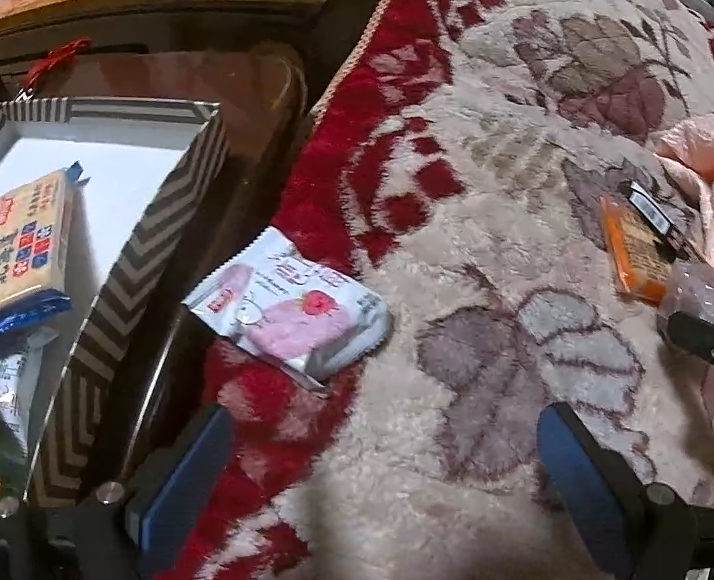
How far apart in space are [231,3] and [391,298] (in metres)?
0.411

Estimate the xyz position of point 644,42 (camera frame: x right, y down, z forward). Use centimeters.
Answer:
(28.1, -25.1, 27.9)

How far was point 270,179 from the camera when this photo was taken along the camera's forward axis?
0.231m

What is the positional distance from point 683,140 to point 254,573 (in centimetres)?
46.1

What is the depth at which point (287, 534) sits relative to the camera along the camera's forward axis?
0.484 feet

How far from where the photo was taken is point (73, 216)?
197 mm

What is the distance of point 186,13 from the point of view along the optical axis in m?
0.388

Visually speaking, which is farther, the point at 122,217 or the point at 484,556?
the point at 122,217

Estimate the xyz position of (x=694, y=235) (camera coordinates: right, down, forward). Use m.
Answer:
(0.293, -0.049, 0.267)

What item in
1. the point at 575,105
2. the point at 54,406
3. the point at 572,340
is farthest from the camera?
the point at 575,105

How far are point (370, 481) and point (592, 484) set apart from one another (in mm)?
103

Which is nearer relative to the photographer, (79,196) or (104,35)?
(79,196)

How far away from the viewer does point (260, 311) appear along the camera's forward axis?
6.68 inches

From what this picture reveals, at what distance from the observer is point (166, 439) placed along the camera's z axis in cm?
16.1

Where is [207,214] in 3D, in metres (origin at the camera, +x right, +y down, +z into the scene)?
(-0.078, -0.039, 0.202)

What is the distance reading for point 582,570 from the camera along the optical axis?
0.451 feet

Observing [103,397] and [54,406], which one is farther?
[103,397]

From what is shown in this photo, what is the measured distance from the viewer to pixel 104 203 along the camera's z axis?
0.202m

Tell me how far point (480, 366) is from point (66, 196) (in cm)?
23.4

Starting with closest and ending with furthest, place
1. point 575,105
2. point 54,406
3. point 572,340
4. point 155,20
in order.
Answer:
point 54,406 → point 572,340 → point 575,105 → point 155,20

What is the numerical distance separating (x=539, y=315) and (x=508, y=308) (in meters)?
0.018

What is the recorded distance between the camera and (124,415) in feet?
0.494

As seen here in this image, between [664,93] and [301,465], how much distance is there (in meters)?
0.438
